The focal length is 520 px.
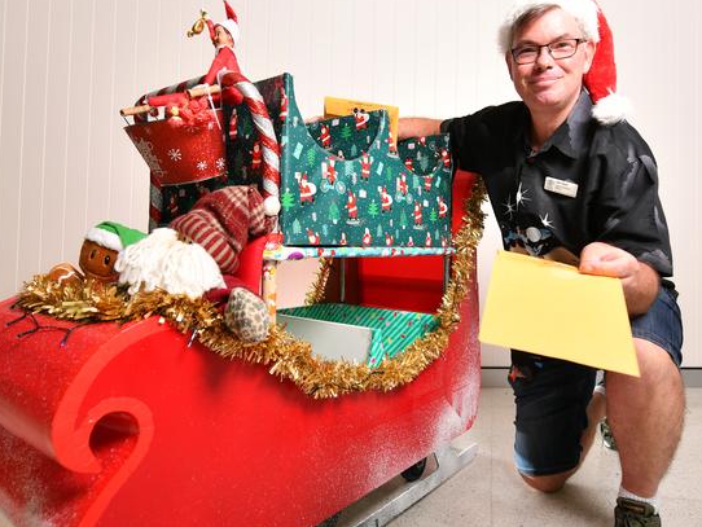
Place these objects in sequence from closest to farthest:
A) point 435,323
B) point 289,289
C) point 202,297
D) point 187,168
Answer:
point 202,297, point 187,168, point 435,323, point 289,289

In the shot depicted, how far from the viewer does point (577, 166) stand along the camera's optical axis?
38.3 inches

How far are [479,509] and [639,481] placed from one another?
1.01 ft

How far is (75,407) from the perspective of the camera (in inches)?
19.6

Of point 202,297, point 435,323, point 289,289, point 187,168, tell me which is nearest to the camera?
point 202,297

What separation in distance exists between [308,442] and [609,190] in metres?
0.67

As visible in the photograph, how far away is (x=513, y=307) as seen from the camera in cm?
75

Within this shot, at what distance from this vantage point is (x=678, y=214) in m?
1.91

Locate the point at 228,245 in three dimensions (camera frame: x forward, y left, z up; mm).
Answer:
(669, 157, 23)

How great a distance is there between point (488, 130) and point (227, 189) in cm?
66

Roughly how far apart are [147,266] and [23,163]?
1.71m

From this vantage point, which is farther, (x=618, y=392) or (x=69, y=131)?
(x=69, y=131)

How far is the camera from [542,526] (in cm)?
96

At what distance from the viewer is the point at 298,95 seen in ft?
6.17

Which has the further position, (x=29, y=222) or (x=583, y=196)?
(x=29, y=222)

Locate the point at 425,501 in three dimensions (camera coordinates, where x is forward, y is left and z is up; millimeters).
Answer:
(1052, -154, -493)

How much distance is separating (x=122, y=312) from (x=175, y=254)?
3.4 inches

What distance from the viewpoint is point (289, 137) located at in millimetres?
760

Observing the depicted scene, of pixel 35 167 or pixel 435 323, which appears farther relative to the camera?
pixel 35 167

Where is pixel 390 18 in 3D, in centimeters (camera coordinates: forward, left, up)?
(188, -14, 88)

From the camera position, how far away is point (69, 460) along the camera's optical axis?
0.50m

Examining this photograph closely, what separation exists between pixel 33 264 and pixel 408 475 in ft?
5.26

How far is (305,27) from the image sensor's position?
1880 millimetres
